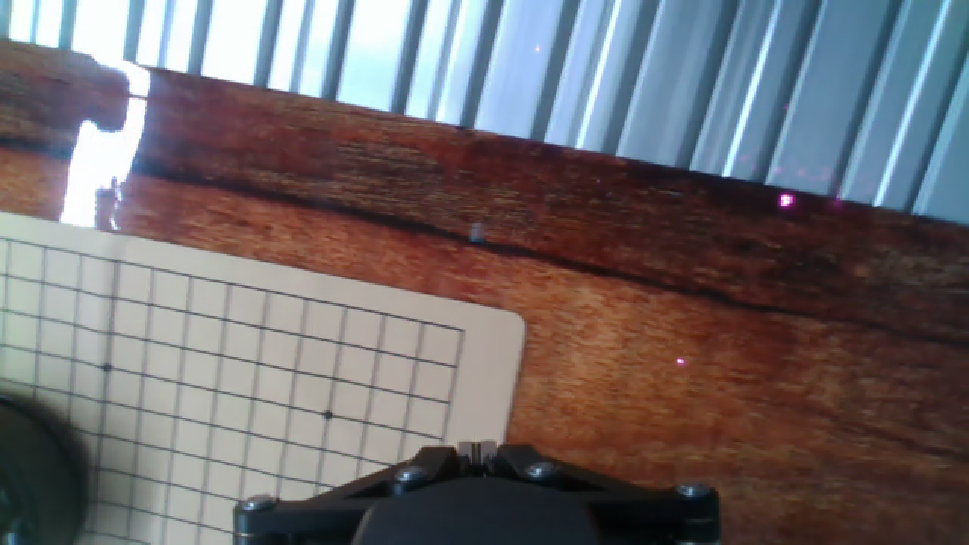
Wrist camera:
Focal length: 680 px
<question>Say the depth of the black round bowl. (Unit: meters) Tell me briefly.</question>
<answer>Close to 0.400 m.</answer>
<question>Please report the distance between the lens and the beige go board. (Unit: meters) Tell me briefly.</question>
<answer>Somewhere near 0.419 m.</answer>
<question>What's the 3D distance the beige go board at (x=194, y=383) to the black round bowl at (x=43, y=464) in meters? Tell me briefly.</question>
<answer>The distance is about 0.094 m.</answer>
